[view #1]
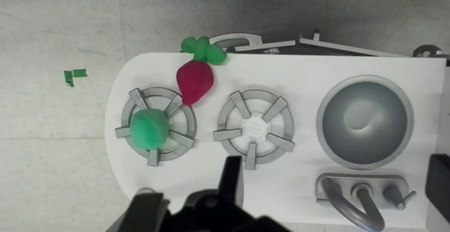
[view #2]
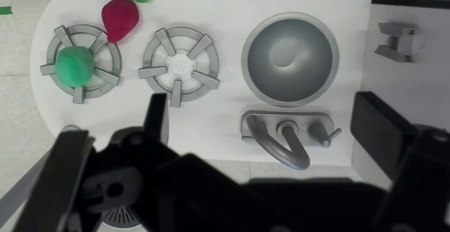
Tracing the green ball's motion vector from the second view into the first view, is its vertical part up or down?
Down
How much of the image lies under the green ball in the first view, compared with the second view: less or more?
Less
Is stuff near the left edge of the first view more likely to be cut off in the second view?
Yes
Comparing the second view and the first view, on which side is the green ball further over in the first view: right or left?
Right
